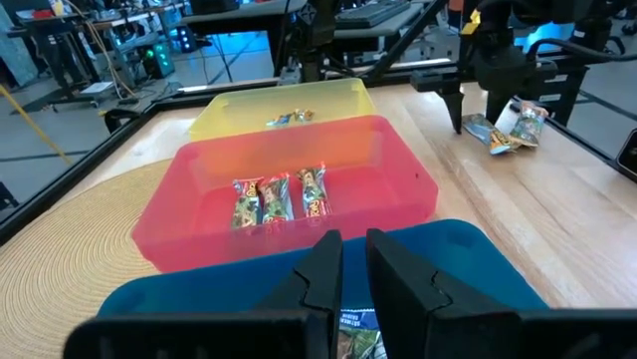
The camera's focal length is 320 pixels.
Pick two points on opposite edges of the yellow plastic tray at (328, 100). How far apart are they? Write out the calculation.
Real size ≈ 27.4 cm
Edge pixels: (196, 119), (368, 93)
Size in pixels = √((368 - 196)² + (119 - 93)²) = 174 px
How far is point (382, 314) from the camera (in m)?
0.087
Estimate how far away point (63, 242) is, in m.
0.371
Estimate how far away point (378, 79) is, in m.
0.742
